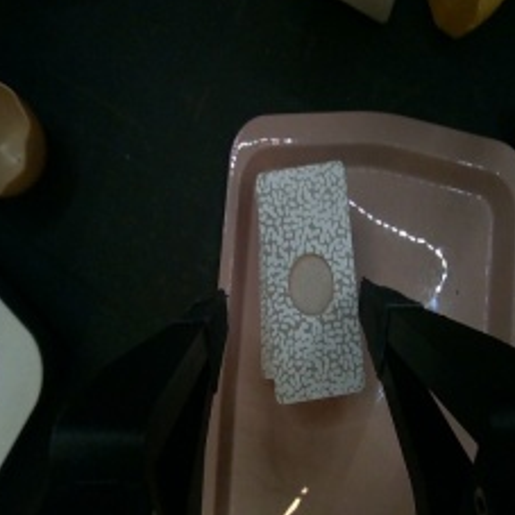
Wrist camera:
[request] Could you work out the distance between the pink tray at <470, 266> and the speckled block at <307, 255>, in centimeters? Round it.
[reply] 10 cm
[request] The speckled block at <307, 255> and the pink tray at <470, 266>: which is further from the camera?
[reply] the pink tray
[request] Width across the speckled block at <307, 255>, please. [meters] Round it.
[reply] 0.04 m
